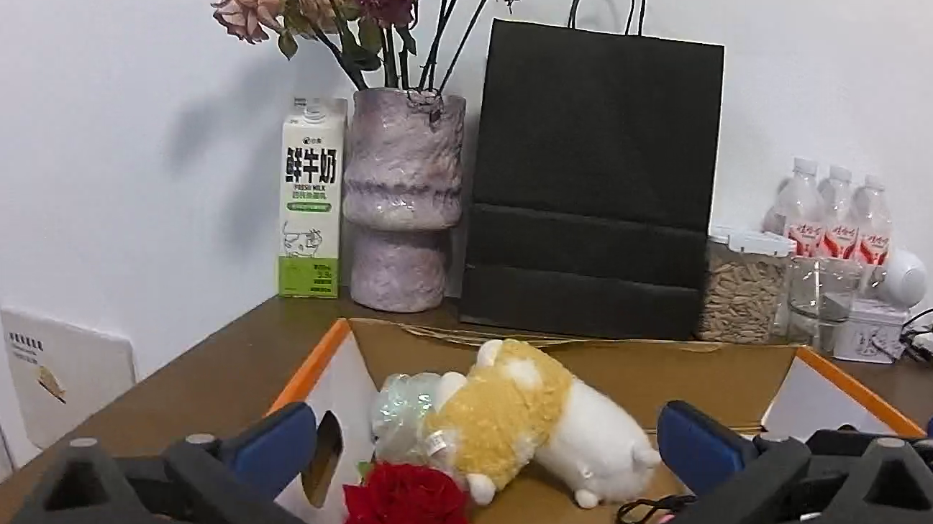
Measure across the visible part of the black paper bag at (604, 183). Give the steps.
True span ≈ 25.1 cm
Endpoints: (475, 170), (711, 195)
Span in the image = √((711 - 475)² + (195 - 170)²) = 237 px
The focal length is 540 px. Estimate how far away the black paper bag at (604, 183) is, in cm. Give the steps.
Depth = focal length · true span / span in the image = 540 · 25.1 / 237 = 57.2 cm
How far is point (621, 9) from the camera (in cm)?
60.3
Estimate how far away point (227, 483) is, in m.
0.077
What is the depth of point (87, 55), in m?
0.673
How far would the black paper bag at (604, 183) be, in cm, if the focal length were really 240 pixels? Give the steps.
Depth = focal length · true span / span in the image = 240 · 25.1 / 237 = 25.4 cm
